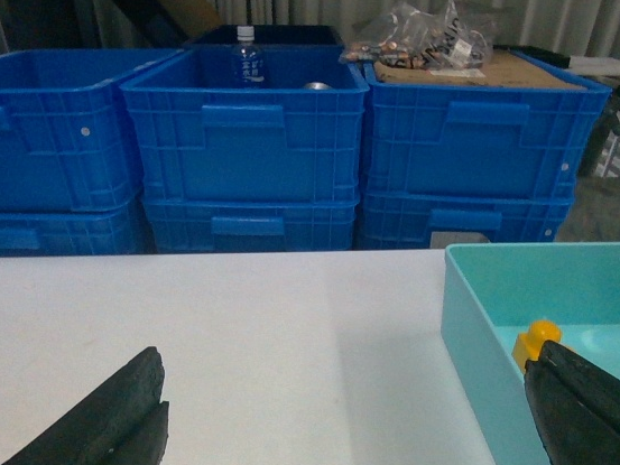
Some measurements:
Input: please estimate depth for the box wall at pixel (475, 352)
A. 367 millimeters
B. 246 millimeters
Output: A. 367 millimeters
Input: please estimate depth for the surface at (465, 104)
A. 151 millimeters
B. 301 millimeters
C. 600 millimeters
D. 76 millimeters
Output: C. 600 millimeters
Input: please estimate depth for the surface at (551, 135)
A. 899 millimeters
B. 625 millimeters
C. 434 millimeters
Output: B. 625 millimeters
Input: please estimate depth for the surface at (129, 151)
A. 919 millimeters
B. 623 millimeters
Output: B. 623 millimeters
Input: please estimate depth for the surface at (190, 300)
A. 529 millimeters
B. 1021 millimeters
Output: A. 529 millimeters
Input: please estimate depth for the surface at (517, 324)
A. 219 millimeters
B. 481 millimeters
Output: B. 481 millimeters
